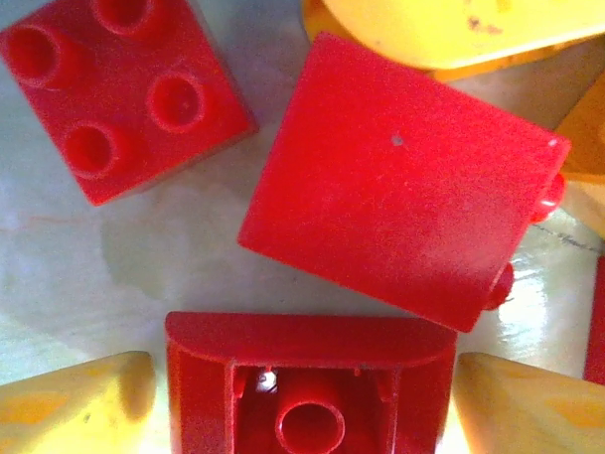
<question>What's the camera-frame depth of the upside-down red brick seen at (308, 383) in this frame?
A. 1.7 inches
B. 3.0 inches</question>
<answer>B. 3.0 inches</answer>
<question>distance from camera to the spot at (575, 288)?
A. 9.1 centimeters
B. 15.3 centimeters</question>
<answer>A. 9.1 centimeters</answer>
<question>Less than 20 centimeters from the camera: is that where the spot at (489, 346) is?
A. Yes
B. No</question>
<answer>A. Yes</answer>
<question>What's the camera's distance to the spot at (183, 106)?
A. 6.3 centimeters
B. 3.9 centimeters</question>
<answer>A. 6.3 centimeters</answer>
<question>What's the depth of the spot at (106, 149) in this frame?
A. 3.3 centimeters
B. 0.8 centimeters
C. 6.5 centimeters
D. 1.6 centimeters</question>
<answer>C. 6.5 centimeters</answer>
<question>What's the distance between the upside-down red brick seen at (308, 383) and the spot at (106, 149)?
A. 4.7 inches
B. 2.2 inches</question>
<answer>B. 2.2 inches</answer>
